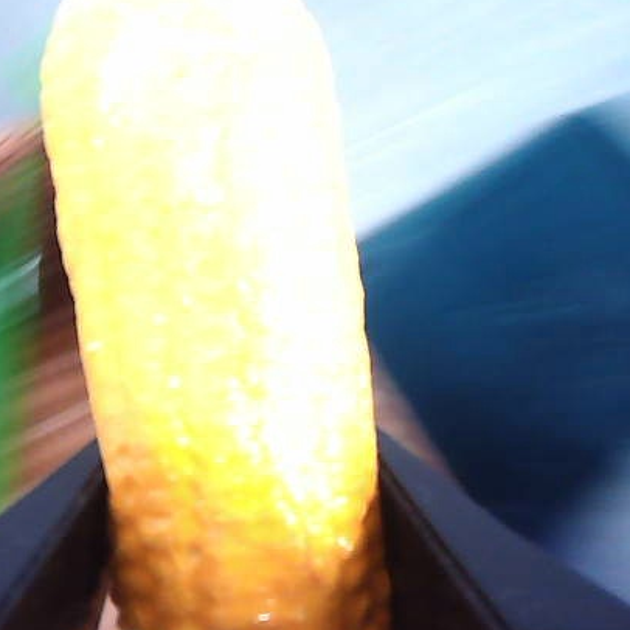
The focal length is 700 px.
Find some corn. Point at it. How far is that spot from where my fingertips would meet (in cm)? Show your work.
Where the fingertips would meet: pixel (250, 446), depth ≈ 12.3 cm
Corn: pixel (190, 101), depth ≈ 8.8 cm
Forward = object depth - fingertip depth = 8.8 - 12.3 = -3.5 cm
Right of the fingertips ≈ -0.8 cm
Down from the fingertips ≈ -5.2 cm
Total distance = √(forward² + right² + down²) = √((-3.5)² + (-0.8)² + (-5.2)²) = 6.3 cm
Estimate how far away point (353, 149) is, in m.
0.381
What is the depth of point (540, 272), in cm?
35.8
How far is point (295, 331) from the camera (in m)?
0.088
